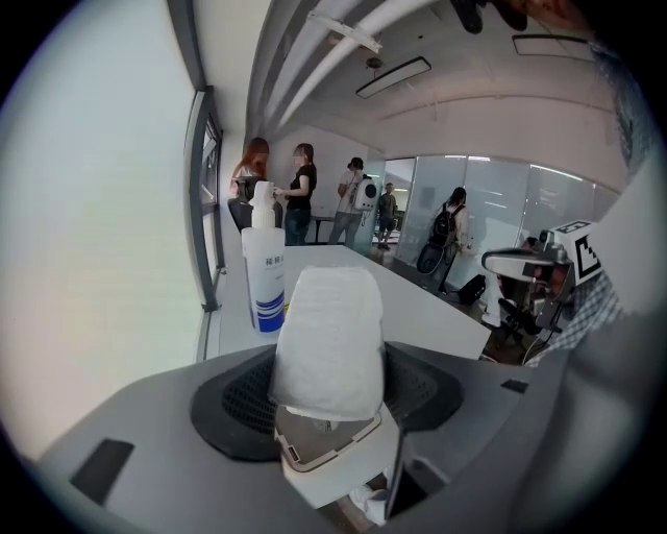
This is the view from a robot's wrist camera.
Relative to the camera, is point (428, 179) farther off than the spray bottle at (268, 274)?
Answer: Yep
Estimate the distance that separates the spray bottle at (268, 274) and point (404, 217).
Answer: About 3.70 meters
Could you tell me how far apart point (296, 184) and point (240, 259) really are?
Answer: About 1.31 meters
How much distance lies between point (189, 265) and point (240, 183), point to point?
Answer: About 0.68 meters
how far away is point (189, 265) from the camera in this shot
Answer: About 0.86 meters
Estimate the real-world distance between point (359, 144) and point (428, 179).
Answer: About 1.70 meters
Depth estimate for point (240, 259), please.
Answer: About 0.54 meters
